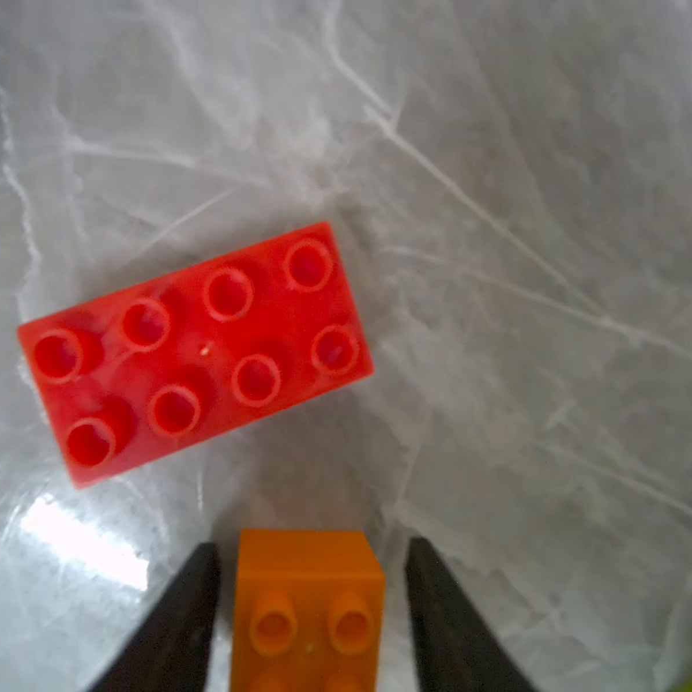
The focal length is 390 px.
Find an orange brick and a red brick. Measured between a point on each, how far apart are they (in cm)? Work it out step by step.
Orange brick: pixel (309, 610), depth ≈ 8.1 cm
Red brick: pixel (195, 353), depth ≈ 7.7 cm
Difference in the image plane ≈ 5.5 cm
Depth difference = 8.1 − 7.7 = 0.4 cm
Total distance = √(difference in the image plane² + depth difference²) = √(5.5² + 0.4²) = 5.5 cm
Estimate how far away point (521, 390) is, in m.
0.11
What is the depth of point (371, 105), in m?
0.10
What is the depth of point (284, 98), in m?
0.10
